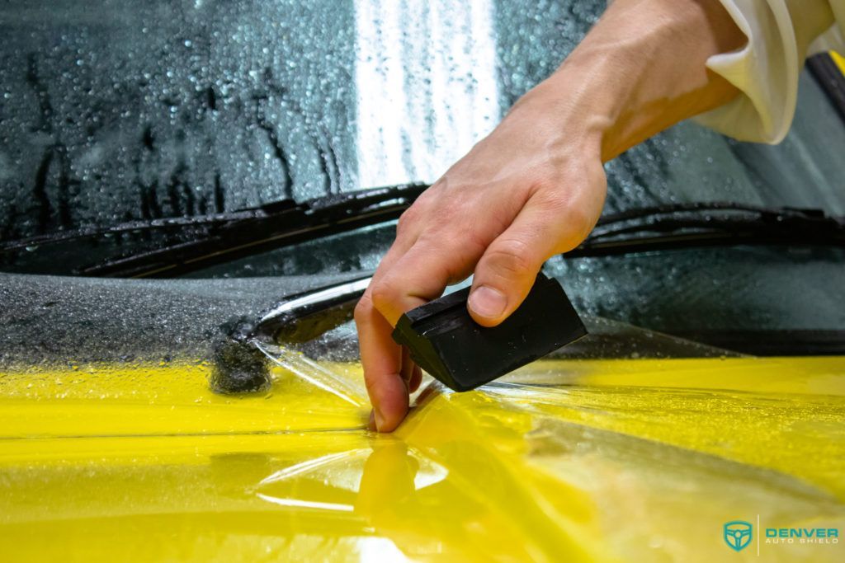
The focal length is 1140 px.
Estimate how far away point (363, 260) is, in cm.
74.1
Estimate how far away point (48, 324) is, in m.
0.588
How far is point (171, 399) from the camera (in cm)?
53.8
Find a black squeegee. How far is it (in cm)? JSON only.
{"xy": [488, 346], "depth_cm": 51.3}
